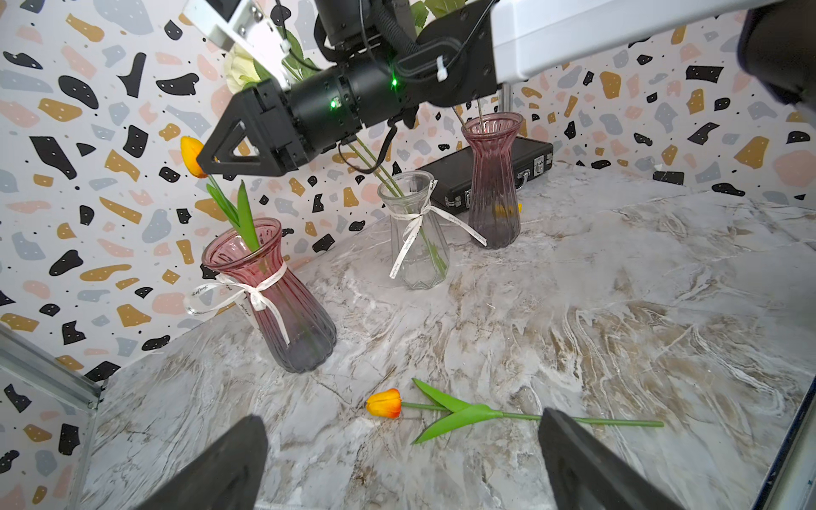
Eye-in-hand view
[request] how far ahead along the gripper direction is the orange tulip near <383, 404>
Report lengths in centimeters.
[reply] 18.0 cm
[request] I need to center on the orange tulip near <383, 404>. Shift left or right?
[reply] left
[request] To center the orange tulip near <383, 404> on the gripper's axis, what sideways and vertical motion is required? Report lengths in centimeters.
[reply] left 2.4 cm, down 21.4 cm
